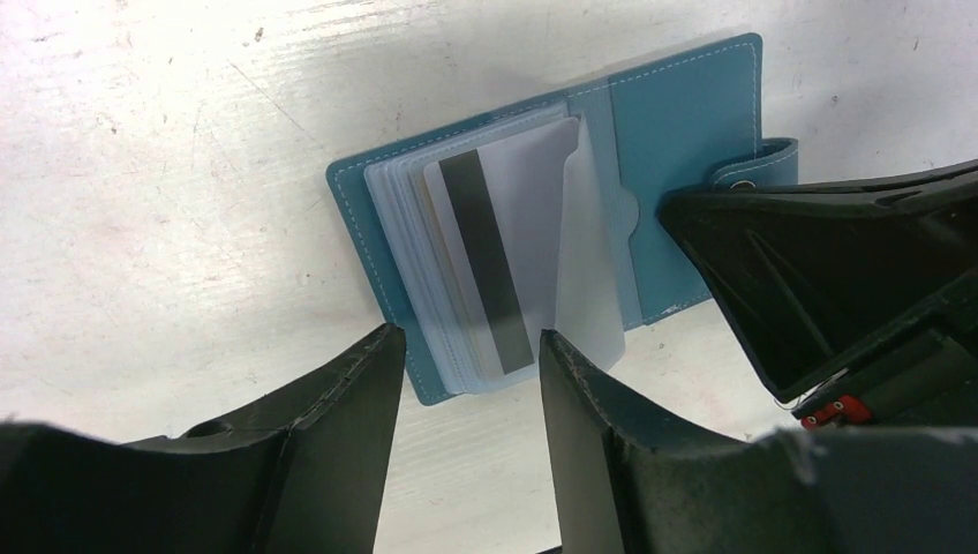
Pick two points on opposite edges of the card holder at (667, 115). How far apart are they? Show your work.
Physical span ~ 17.0 cm
Edges: (376, 296), (797, 158)
Apparent span = sqrt((797 - 376)**2 + (296 - 158)**2) = 443 px
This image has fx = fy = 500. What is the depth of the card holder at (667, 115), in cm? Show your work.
Depth = focal length * physical span / apparent span = 500 * 17.0 / 443 = 19.2 cm
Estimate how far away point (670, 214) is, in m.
0.186
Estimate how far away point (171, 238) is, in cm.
16.4
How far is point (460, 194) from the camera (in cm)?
16.9
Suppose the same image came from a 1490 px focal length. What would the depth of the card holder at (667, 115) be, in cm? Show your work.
Depth = focal length * physical span / apparent span = 1490 * 17.0 / 443 = 57.2 cm
